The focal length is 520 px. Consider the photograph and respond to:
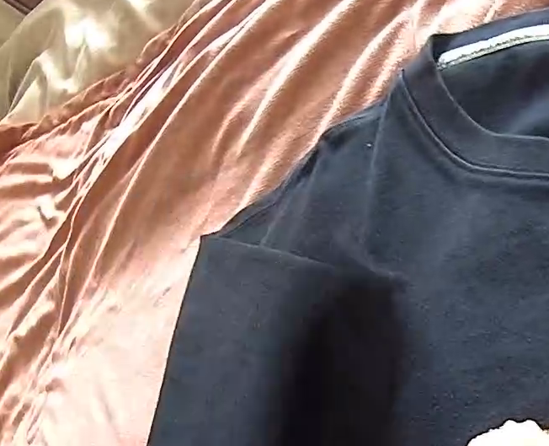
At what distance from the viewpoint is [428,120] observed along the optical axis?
228 millimetres

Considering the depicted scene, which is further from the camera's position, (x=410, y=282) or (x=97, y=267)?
(x=97, y=267)

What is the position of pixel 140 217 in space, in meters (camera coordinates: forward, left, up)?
(0.428, 0.109, 0.007)

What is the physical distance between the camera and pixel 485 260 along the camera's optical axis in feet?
0.562

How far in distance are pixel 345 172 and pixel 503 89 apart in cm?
8.4

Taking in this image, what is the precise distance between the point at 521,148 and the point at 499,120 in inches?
0.92

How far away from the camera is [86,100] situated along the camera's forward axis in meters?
0.764

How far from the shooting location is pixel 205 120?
1.305ft

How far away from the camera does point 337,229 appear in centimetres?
23.8

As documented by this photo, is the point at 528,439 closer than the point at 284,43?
Yes

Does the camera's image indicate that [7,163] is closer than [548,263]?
No

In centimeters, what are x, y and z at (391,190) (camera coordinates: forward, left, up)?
(22.4, -4.8, 1.4)

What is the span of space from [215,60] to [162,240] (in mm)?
142

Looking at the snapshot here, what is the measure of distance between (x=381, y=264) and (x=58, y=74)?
2.765 feet

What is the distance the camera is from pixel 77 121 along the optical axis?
0.757m

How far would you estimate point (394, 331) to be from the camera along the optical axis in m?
0.186

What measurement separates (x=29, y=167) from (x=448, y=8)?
676 millimetres

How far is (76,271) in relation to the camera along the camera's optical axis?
514mm

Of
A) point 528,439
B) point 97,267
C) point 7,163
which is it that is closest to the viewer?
point 528,439

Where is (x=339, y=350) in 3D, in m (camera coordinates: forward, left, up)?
(0.201, -0.025, -0.048)

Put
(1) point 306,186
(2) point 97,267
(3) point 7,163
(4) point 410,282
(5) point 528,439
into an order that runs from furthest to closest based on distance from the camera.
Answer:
(3) point 7,163 → (2) point 97,267 → (1) point 306,186 → (4) point 410,282 → (5) point 528,439

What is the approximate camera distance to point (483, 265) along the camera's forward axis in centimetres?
17.1

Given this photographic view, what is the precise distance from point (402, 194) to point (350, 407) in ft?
0.292
